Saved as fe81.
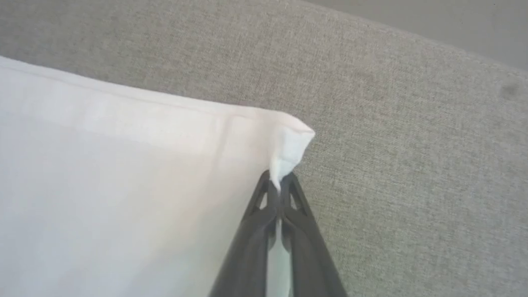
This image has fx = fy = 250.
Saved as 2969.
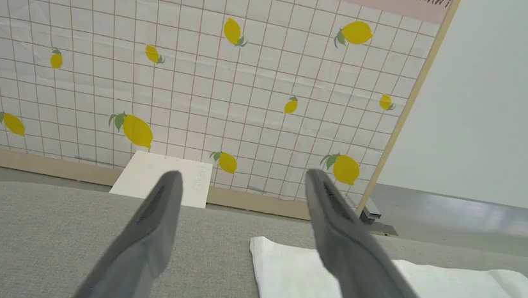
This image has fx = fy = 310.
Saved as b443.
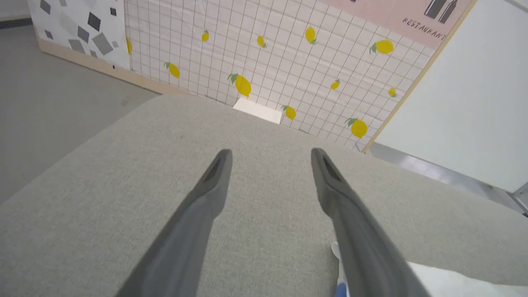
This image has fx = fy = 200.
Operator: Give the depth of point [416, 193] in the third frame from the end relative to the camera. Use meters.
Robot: 0.120 m
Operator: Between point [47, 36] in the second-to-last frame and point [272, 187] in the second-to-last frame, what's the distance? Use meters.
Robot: 0.709 m
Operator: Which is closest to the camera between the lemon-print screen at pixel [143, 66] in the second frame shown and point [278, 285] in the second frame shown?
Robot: point [278, 285] in the second frame shown
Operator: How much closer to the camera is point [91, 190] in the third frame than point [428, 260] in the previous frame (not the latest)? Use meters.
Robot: 0.151 m
